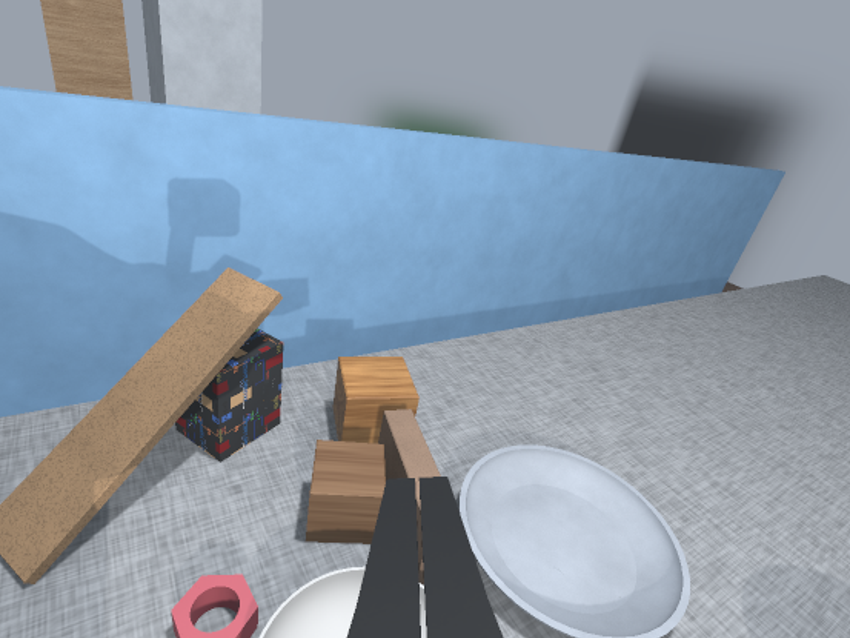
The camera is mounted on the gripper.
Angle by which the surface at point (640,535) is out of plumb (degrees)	62
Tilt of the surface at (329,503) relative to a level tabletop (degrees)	90
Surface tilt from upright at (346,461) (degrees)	90
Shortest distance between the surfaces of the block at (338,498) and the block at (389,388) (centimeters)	3.6
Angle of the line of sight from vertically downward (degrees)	63
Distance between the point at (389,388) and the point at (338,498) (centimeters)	10.9
